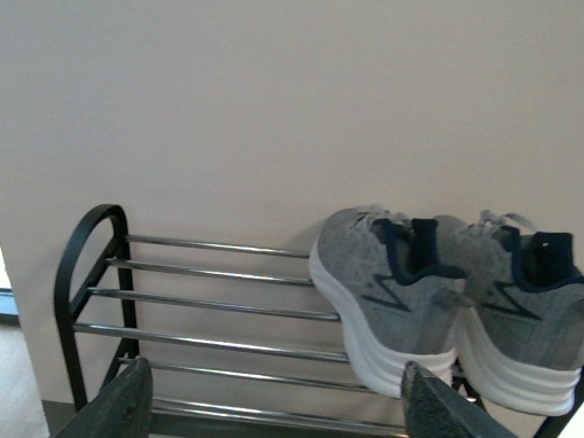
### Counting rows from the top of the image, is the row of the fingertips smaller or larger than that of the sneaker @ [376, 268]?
Larger

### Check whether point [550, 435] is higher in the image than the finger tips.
No

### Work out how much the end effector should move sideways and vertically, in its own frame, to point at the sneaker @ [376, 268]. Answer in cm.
Right by 11.2 cm / down by 11.3 cm

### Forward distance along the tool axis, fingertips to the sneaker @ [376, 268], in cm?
25.0 cm

